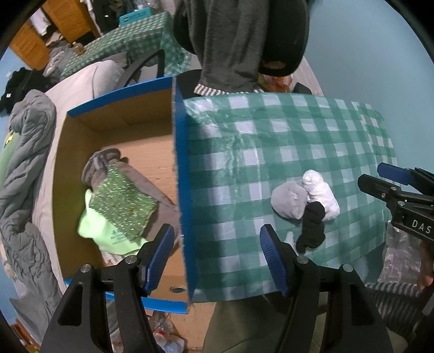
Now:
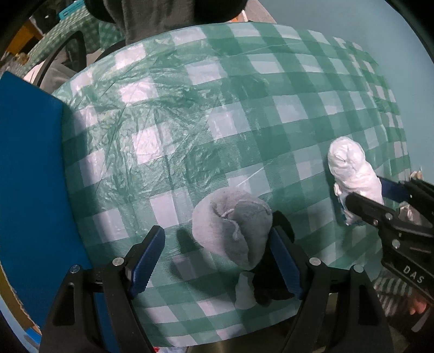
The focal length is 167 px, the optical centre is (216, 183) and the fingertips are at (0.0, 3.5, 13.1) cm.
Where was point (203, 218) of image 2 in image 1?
[278, 193]
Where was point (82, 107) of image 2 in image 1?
[208, 124]
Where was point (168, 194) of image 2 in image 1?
[259, 183]
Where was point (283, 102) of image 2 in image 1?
[314, 148]
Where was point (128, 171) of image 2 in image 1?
[240, 167]
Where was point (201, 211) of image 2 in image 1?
[277, 191]
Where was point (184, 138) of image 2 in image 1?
[269, 158]
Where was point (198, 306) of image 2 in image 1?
[259, 256]
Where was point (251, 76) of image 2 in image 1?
[301, 132]
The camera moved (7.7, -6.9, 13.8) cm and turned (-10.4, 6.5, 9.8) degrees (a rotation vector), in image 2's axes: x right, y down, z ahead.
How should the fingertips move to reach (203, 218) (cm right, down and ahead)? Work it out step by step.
Same point in image 1: (278, 193)
Lens distortion: small
Without the rotation = (278, 193) rotated by (10.4, -6.5, -9.8) degrees = (256, 154)
Parallax in y = 154 - 218 = -64 px
Pixels from centre = 154 - 183 = -29 px
Depth = (focal length × move down - pixels from centre × move ahead) / parallax = (167 × (-6.9) - (-29) × 13.8) / (-64) = (-1152.3 - (-400.2)) / (-64) = -752.1 / (-64) = 11.8 cm
Right of the camera = (x - centre x) × depth / focal length = (203 - 216) × 11.8 / 167 = -0.9 cm
Down from the camera = (y - centre y) × depth / focal length = (218 - 183) × 11.8 / 167 = 2.5 cm
Offset = (right, down, depth) - fingertips = (-0.9, 2.5, 11.8) - (0.0, 3.5, 13.1) = (-0.9, -1.0, -1.3) cm
Between the fingers? maybe
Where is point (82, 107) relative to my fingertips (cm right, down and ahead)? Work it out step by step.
Same point in image 1: (208, 124)
Lens distortion: too large to triangulate
Depth ≈ 12.4 cm
Right of the camera ≈ -14.6 cm
Down from the camera ≈ -8.2 cm
Offset = (right, down, depth) - fingertips = (-14.6, -8.2, 12.4) - (0.0, 3.5, 13.1) = (-14.6, -11.7, -0.7) cm
Between the fingers? no
